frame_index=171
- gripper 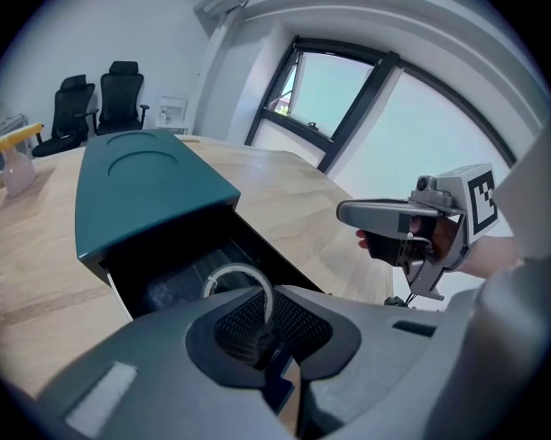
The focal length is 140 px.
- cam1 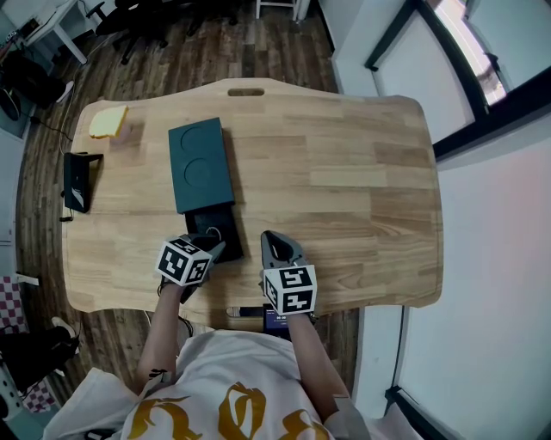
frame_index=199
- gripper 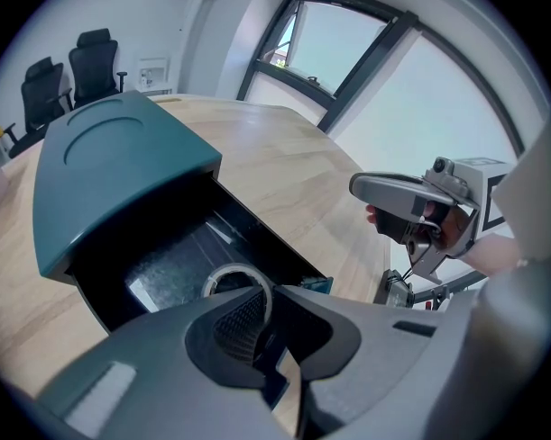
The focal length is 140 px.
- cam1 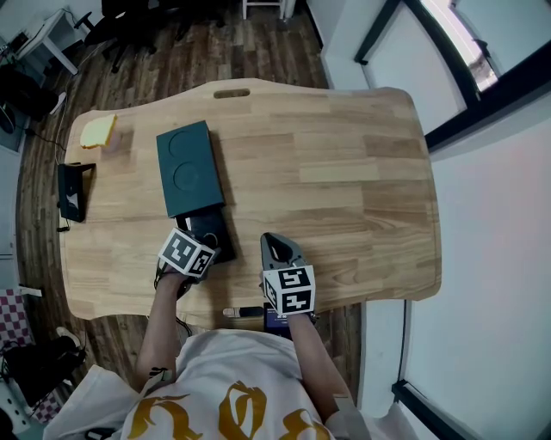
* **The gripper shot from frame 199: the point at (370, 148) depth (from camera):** 32in
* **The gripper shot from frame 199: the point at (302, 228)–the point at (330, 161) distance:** 13in
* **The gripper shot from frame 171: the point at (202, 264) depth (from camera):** 5in
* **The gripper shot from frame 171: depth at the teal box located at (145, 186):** 4in
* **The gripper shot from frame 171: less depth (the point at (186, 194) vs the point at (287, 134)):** The point at (186, 194)
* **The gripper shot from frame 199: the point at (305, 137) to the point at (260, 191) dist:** 15in
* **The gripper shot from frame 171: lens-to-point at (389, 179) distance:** 32in
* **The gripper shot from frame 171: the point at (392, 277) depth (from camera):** 12in
